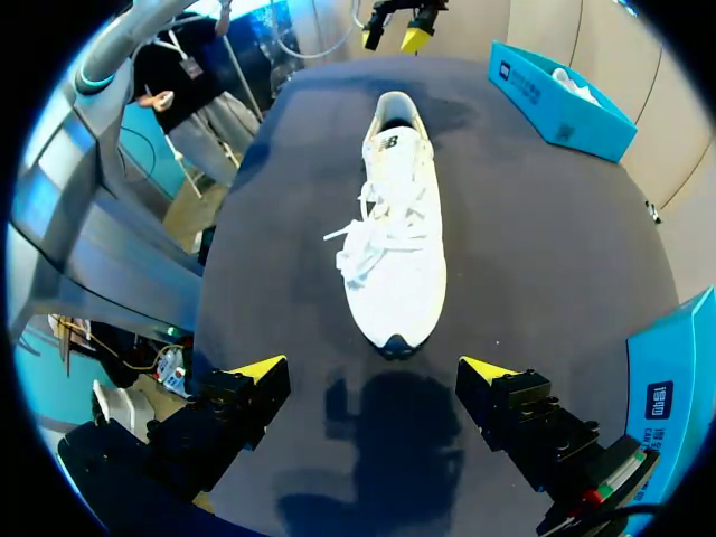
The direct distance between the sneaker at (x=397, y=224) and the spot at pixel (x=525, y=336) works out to 19.1 centimetres.
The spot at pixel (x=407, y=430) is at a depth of 20.2 centimetres.
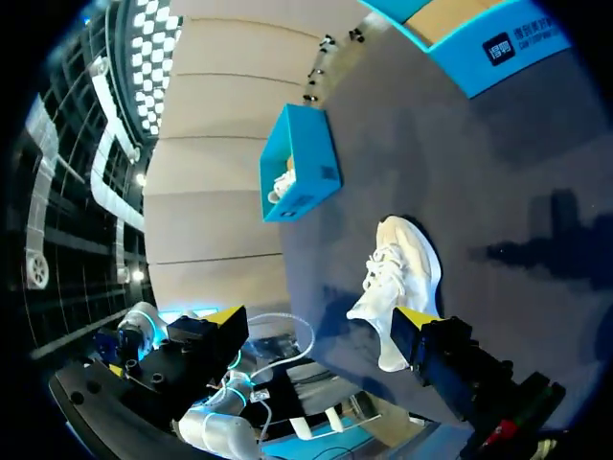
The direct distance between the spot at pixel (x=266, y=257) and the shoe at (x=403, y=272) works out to 190.1 centimetres.
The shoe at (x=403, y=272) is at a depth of 30.7 centimetres.
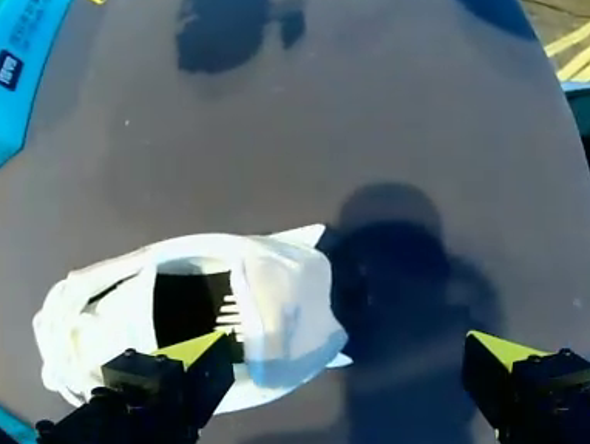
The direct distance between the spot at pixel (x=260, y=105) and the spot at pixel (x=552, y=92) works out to 24.5 centimetres.
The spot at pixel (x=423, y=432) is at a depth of 18.5 centimetres.
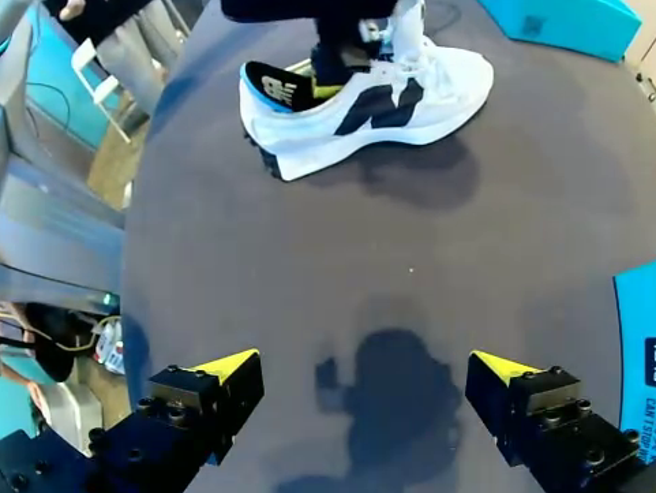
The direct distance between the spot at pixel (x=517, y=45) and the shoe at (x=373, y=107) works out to 34.0 centimetres.
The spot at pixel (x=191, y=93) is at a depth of 41.4 centimetres.
